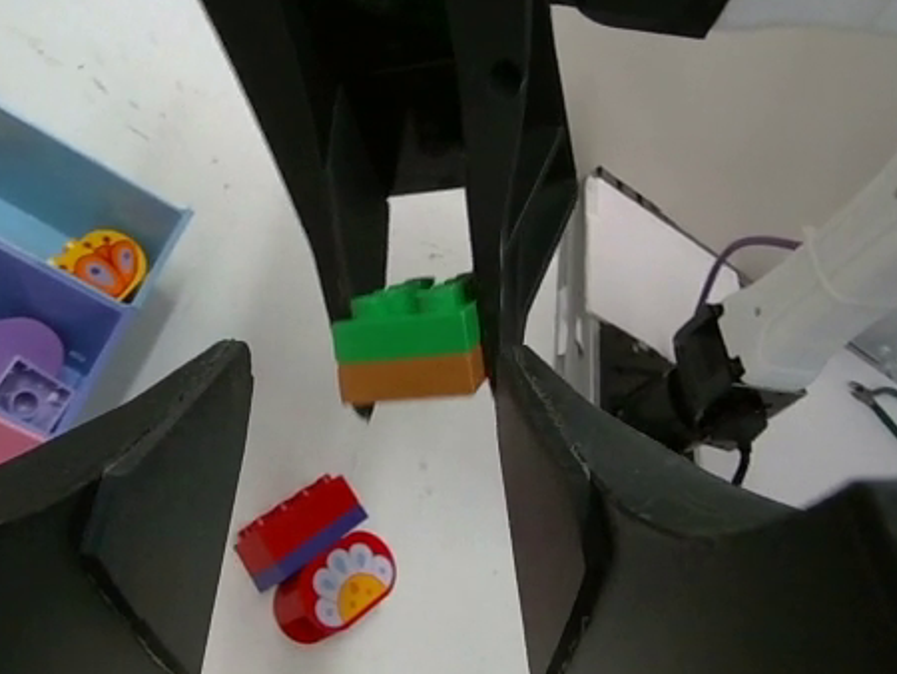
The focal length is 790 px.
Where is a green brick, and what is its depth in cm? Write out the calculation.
Pixel: (415, 320)
Endpoints: (334, 326), (477, 312)
Apparent size = √((477 − 334)² + (326 − 312)²) = 144 px
True size ≈ 3.4 cm
Distance from the camera = focal length × true size / apparent size = 790 × 3.4 / 144 = 18.7 cm
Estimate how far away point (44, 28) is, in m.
0.54
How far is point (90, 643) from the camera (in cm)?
7.7
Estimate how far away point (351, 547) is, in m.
0.42
